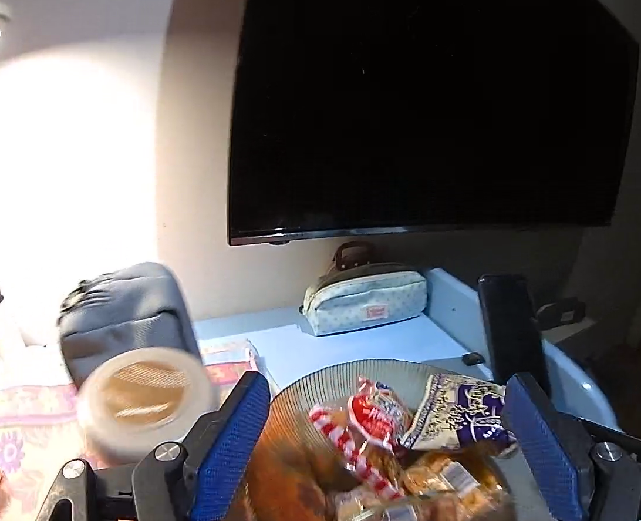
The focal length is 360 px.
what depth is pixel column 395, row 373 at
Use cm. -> About 36.6 cm
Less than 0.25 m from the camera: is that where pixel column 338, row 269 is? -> No
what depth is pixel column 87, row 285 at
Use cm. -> About 19.0 cm
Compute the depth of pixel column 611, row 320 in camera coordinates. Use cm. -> About 121.1 cm
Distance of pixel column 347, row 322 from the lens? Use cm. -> About 52.8 cm
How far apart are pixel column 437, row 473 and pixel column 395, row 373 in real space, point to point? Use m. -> About 0.133 m
